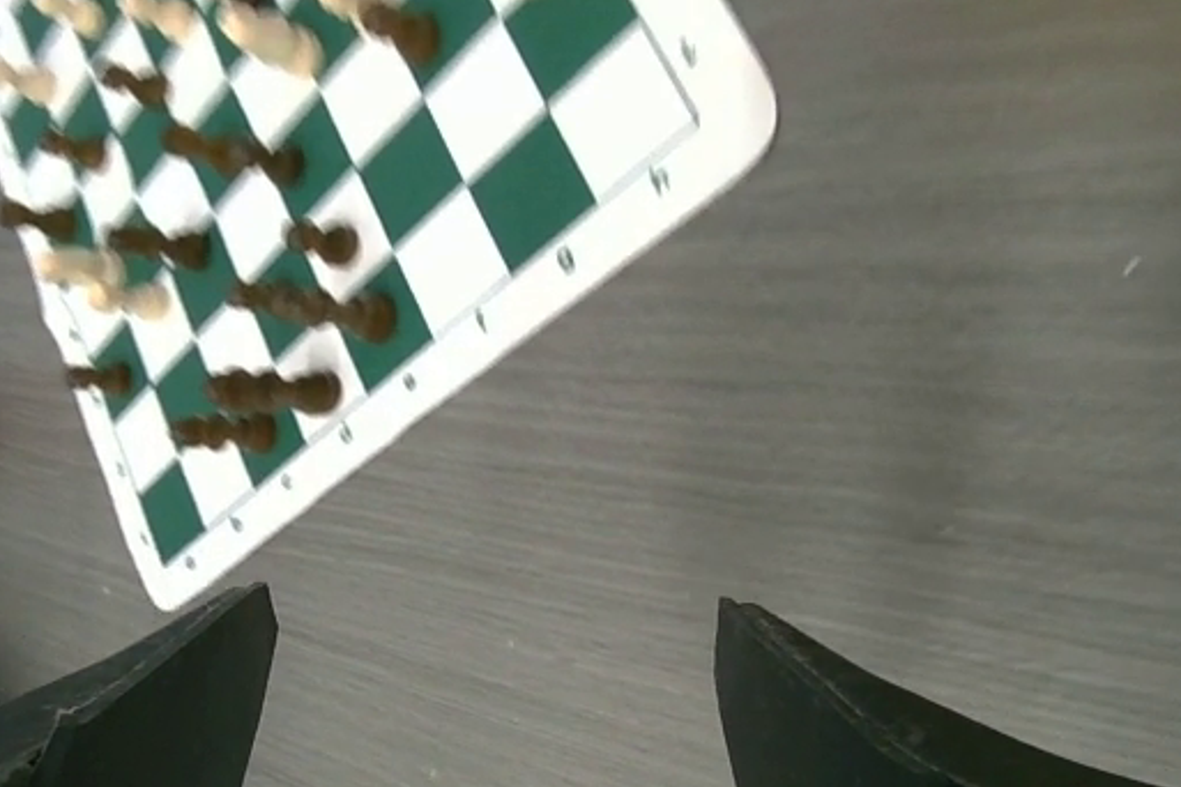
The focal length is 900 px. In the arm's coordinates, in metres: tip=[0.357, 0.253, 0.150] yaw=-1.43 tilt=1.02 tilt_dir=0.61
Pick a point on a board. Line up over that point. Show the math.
Board: pixel (581, 111)
Going straight down, the gripper lands at: (764, 571)
Error right in the picture ≈ -0.054 m
Error up in the picture ≈ 0.138 m
Picture right, in the arm's axes = (cos(yaw), sin(yaw)) = (cos(-1.43), sin(-1.43)) = (0.140, -0.990)
Picture up, in the arm's axes = (-sin(yaw), cos(yaw)) = (0.990, 0.140)
Move = error right × picture right + error up × picture up = -0.054 × (0.140, -0.990) + 0.138 × (0.990, 0.140) = (0.129, 0.073) m
New position = tip + move = (0.357, 0.253) + (0.129, 0.073) = (0.486, 0.326) m
Length of the move = √(0.129² + 0.073²) = 0.148 m
Lined up already (within 0.02 m)? 0.148 ≥ 0.02, so no
